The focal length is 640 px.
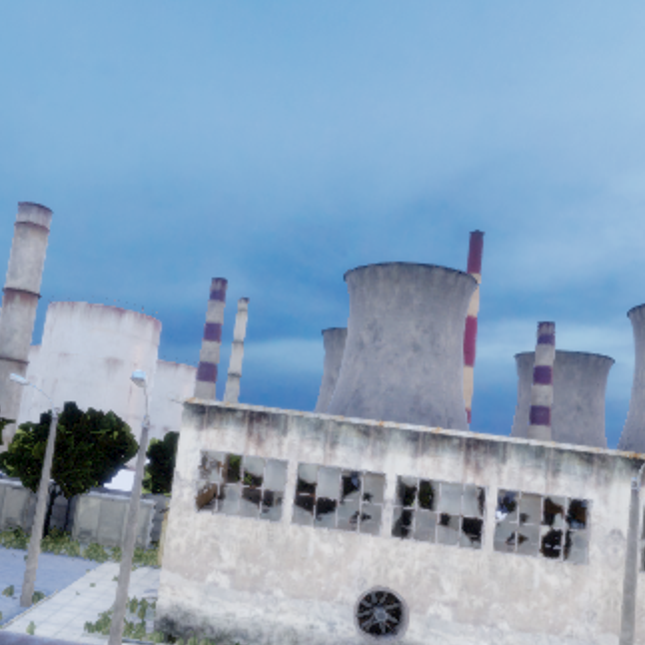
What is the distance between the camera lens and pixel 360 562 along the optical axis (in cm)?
2586

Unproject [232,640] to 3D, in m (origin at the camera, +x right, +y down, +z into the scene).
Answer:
(-3.77, 13.03, 24.77)

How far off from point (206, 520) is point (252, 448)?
3.55 m

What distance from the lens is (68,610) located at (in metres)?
26.7

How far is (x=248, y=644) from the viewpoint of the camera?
24452 mm

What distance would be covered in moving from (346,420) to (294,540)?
17.7 ft

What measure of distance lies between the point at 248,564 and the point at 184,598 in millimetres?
2988

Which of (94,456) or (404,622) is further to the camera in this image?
(94,456)

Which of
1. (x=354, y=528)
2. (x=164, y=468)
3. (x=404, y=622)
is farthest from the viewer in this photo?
(x=164, y=468)

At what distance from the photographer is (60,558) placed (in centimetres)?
3691

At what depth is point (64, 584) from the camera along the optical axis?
30.9m

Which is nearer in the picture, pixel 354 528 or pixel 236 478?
pixel 354 528

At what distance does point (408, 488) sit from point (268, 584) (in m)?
28.6

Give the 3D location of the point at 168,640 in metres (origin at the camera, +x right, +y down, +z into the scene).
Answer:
(-6.37, 13.06, 24.47)

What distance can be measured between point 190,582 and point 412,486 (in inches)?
1171

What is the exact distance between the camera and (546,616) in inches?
1027

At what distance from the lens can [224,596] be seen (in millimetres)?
25097

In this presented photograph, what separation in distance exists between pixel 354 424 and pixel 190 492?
7444 mm

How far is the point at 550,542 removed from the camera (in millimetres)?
44668

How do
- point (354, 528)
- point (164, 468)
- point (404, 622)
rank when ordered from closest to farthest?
point (404, 622) < point (354, 528) < point (164, 468)

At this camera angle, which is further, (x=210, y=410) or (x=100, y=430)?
(x=100, y=430)

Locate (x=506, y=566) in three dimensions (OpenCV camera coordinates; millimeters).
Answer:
(7148, 9960, 26333)

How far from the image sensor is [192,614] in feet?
81.5
